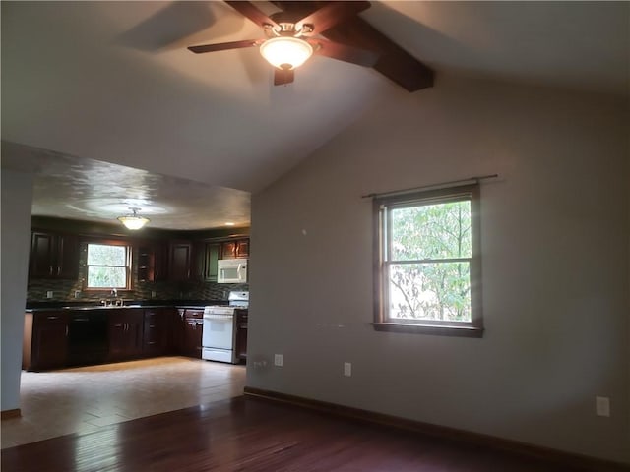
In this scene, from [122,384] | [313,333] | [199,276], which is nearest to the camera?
[313,333]

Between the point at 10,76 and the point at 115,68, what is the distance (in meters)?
0.60

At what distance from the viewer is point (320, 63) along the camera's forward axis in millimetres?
3432

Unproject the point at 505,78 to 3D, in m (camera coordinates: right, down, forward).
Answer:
(1.40, -1.16, 3.46)

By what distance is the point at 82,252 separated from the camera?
7699mm

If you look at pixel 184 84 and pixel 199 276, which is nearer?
pixel 184 84

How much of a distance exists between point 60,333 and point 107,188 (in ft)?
9.65

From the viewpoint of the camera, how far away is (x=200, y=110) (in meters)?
3.62

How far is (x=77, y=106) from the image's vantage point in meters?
3.23

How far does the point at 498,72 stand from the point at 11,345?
15.1 ft

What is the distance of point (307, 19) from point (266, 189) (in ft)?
9.75

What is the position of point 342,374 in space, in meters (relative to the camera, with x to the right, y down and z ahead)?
(0.25, 1.27, 4.31)

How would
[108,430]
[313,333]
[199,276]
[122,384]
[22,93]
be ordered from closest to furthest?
1. [22,93]
2. [108,430]
3. [313,333]
4. [122,384]
5. [199,276]

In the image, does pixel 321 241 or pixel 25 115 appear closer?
pixel 25 115

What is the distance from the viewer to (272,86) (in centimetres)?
357

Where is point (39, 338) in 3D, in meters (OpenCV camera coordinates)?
(-3.79, 1.42, 6.46)

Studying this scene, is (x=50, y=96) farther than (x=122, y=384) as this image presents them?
No

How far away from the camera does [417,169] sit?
4.00 meters

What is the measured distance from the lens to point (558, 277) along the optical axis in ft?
10.6

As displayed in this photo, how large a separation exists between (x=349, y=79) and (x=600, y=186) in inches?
78.4

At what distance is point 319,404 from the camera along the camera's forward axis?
14.4 ft

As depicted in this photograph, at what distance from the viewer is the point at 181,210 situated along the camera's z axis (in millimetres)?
6418

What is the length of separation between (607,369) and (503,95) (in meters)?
2.06
